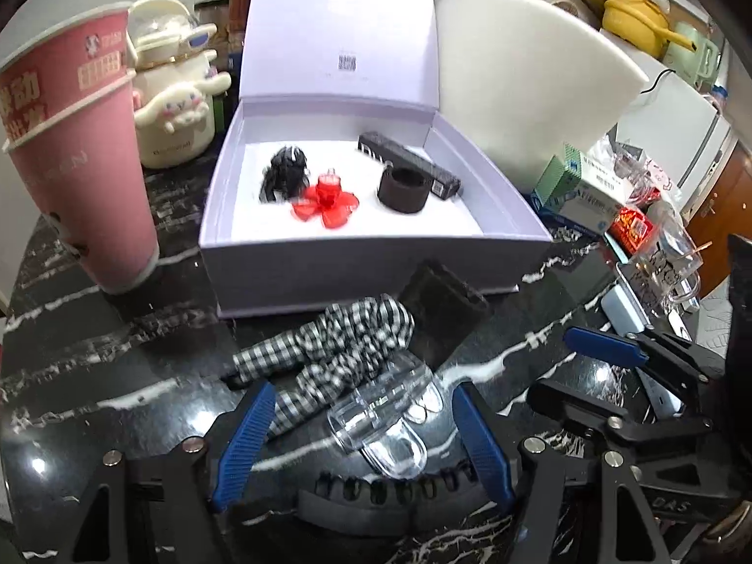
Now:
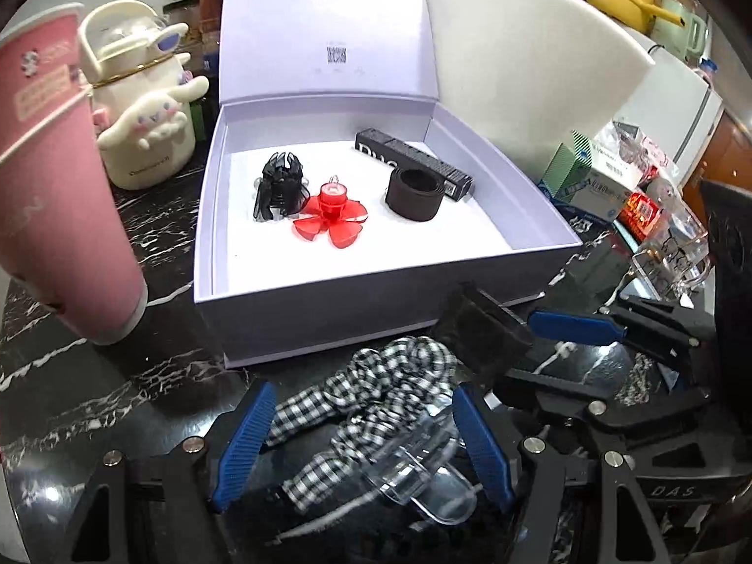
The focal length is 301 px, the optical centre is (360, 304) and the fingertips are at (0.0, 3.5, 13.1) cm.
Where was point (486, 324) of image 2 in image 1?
[445, 292]
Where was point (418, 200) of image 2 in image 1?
[405, 194]
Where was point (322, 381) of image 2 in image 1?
[295, 328]
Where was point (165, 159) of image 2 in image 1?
[186, 144]
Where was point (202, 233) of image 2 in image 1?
[213, 200]
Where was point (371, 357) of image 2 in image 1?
[340, 311]
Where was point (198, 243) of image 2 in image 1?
[209, 204]
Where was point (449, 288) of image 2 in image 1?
[419, 264]
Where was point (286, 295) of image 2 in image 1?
[279, 251]
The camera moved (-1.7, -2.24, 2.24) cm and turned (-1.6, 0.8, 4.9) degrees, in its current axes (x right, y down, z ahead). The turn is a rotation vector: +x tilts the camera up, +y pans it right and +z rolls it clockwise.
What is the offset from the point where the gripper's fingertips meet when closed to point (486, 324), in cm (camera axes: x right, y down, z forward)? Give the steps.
Same point in image 1: (445, 292)
Lens distortion: too large to triangulate
Depth ~ 12.5 cm
Right of the camera ~ 5.6 cm
Down from the camera ~ 0.9 cm
From the fingertips = (right, down, depth) - fingertips = (5.6, 0.9, 12.5) - (0.0, 3.5, 13.1) = (5.6, -2.6, -0.6) cm
Between the fingers? no
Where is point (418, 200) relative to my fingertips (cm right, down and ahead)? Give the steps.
Same point in image 1: (405, 194)
Lens distortion: small
Without the rotation = (405, 194) rotated by (1.6, -0.8, -4.9) degrees = (391, 181)
Parallax in x = 391 - 418 = -27 px
Pixels from centre = 391 - 360 = 31 px
Depth = (focal length * move right - pixels from centre * move ahead) / parallax = (301 * (-1.7) - 31 * 2.24) / (-27) = (-511.7 - 69.44) / (-27) = -581.14 / (-27) = 21.5 cm
Right of the camera ~ 4.4 cm
Down from the camera ~ -7.9 cm
From the fingertips = (right, down, depth) - fingertips = (4.4, -7.9, 21.5) - (0.0, 3.5, 13.1) = (4.4, -11.4, 8.4) cm
Between the fingers? no
